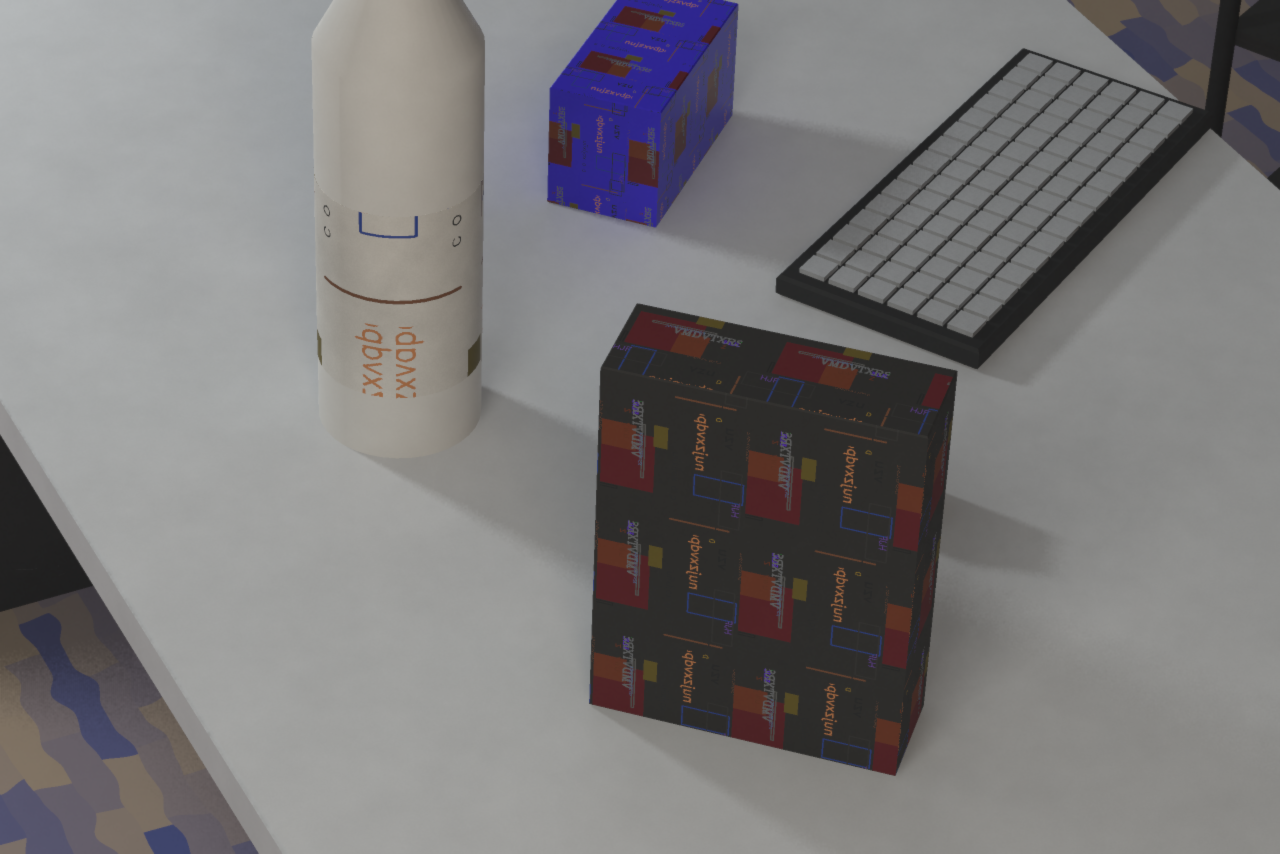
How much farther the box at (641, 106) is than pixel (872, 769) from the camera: 33 centimetres.
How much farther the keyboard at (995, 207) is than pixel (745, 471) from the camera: 45 centimetres.
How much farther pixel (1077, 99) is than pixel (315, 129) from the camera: 37 centimetres.
